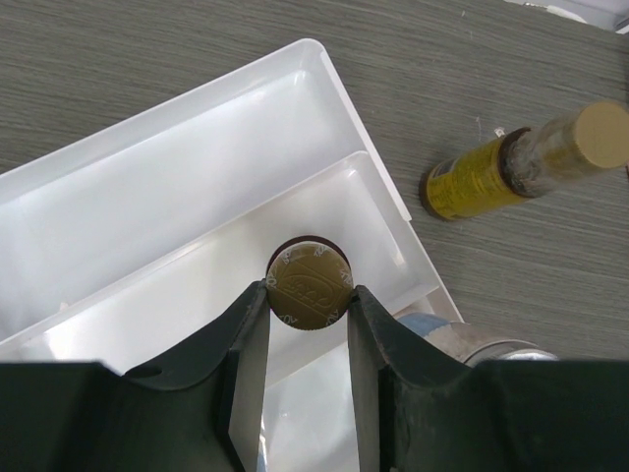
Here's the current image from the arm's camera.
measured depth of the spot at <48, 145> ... 0.285 m.
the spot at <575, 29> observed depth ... 0.340 m.
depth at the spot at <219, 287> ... 0.290 m.
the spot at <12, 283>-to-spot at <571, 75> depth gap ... 0.064 m.
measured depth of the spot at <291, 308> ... 0.134 m.
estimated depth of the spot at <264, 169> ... 0.300 m.
